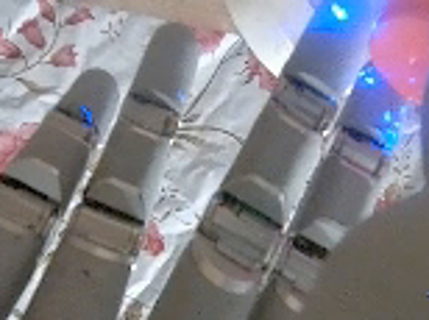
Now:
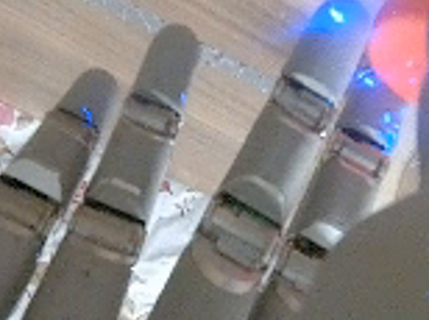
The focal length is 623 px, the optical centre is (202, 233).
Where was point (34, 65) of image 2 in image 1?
out of view
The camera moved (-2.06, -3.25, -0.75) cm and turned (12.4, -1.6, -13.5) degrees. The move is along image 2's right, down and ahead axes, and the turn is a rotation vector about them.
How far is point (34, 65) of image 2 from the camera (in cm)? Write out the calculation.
In image 1: out of view, so can't triangulate
Estimated depth ≈ 40.8 cm
